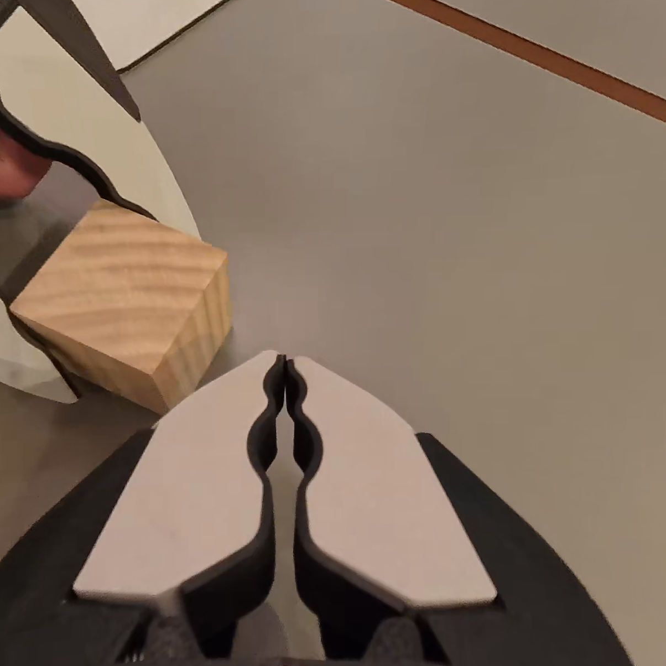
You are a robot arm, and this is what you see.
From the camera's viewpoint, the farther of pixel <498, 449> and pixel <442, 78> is pixel <442, 78>.
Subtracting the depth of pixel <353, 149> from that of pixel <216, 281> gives -0.11 meters.
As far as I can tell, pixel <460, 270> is 0.23 meters from the camera.
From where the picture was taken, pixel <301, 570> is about 0.07 meters away.
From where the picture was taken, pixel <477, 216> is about 0.25 meters away.
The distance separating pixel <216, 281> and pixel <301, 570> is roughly 0.11 meters.
